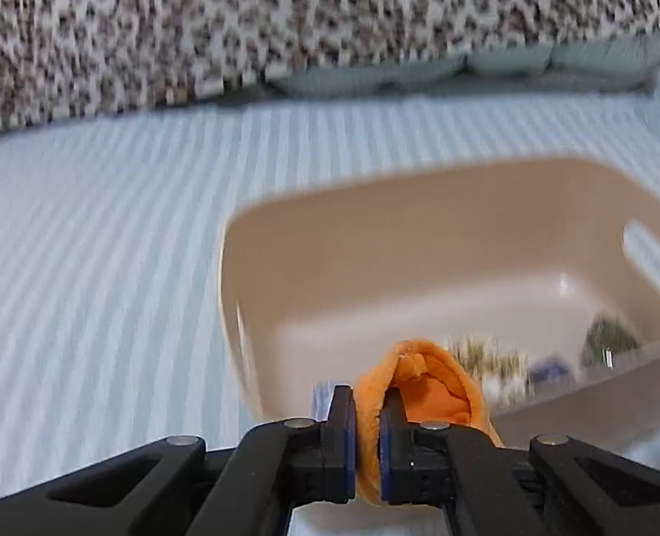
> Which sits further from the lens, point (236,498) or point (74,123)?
Point (74,123)
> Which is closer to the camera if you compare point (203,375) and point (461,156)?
Point (203,375)
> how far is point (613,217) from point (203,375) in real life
32.6 centimeters
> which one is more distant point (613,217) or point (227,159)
Point (227,159)
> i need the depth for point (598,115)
70.4 centimeters
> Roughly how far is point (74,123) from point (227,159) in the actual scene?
29.7 centimeters
